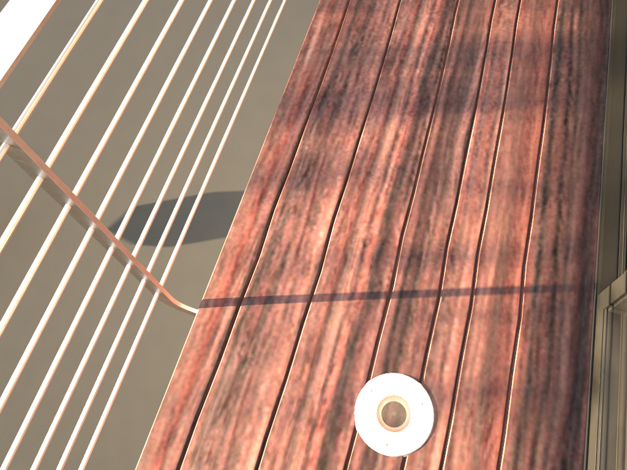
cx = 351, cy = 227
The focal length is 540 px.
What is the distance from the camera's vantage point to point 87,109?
1207 cm

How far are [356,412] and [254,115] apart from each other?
1125cm

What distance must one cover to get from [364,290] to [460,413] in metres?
0.35

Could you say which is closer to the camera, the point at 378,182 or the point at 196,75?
the point at 196,75

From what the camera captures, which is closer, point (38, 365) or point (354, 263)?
point (354, 263)

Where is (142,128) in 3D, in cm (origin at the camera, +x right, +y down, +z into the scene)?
(-39, -19, 102)

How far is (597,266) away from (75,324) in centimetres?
115

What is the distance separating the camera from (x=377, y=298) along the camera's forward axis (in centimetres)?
131

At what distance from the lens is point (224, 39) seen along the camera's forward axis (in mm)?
12728

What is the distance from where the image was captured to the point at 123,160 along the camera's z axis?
11525 millimetres

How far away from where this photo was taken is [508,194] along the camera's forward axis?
1.43 meters

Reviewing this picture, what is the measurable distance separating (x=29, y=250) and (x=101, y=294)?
1.88 meters

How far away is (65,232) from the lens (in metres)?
10.9

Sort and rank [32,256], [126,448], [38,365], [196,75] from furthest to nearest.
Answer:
1. [32,256]
2. [38,365]
3. [126,448]
4. [196,75]

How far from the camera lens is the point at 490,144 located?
1.50 meters

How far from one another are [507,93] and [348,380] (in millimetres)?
940

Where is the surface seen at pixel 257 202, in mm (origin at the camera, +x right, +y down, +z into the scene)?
(-248, -64, 1430)

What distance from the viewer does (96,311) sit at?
10244 mm

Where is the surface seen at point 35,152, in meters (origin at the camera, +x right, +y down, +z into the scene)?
(-6.81, -1.62, 11.67)

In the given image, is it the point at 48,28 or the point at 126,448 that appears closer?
the point at 126,448

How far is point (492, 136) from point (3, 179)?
496 inches

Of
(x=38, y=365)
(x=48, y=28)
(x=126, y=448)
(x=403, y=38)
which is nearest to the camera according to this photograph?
(x=403, y=38)

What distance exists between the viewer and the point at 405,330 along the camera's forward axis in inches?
50.1
